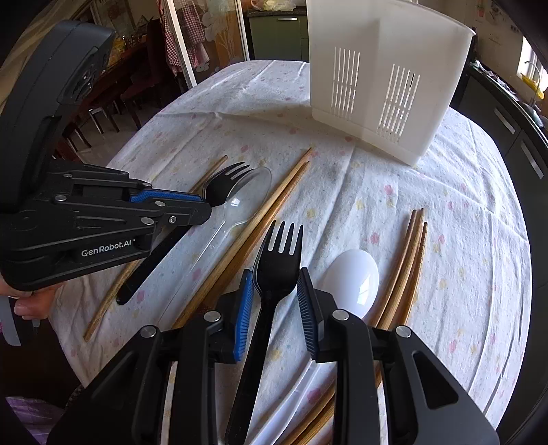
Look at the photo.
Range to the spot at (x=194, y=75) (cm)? around 85.4 centimetres
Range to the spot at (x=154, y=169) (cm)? around 20.3 centimetres
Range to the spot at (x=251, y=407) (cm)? around 6.0 centimetres
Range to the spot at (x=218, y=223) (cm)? around 16.2 centimetres
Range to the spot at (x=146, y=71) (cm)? around 135.6 centimetres
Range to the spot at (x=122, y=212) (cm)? around 8.2 centimetres
